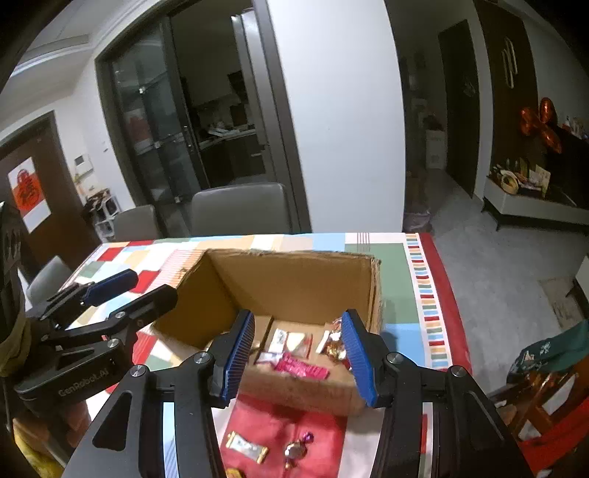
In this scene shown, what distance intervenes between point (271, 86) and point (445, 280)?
1.24 metres

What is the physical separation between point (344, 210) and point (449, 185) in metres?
1.94

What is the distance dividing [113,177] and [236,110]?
8.140 ft

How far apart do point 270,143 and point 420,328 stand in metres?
1.43

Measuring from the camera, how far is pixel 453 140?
219.4 centimetres

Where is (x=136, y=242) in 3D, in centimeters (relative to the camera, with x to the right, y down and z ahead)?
(-67.3, -4.7, 77.1)

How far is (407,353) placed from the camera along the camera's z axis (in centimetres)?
28.0

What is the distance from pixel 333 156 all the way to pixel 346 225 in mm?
453

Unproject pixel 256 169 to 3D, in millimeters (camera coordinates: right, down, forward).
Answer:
(-646, -1305, 3338)

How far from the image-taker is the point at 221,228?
69.8 centimetres

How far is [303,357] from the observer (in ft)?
1.00

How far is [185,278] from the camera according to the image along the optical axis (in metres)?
0.27

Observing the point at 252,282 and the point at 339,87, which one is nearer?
the point at 252,282

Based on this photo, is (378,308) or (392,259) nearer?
(378,308)

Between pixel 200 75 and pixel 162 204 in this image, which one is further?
pixel 200 75

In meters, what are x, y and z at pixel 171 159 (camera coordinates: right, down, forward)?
(-0.971, -0.722, 1.448)

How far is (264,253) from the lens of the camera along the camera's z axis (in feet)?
0.92

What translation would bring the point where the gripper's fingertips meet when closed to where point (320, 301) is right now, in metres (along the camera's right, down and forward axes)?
(0.030, 0.030, 0.176)

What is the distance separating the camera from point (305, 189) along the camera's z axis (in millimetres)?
1318

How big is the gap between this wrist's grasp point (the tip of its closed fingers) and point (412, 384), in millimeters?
79

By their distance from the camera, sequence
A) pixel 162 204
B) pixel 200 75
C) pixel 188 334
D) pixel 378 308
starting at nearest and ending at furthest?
1. pixel 378 308
2. pixel 188 334
3. pixel 162 204
4. pixel 200 75

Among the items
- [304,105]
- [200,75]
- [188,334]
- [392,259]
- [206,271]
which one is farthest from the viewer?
[200,75]

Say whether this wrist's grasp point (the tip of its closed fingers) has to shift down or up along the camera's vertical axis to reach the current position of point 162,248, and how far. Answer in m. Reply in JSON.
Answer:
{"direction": "up", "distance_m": 0.052}

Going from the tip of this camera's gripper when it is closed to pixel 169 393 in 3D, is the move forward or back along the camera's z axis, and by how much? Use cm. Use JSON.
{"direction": "back", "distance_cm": 7.1}

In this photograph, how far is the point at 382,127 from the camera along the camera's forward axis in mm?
986

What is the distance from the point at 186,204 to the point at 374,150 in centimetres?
148.9

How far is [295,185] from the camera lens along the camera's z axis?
51.83 inches
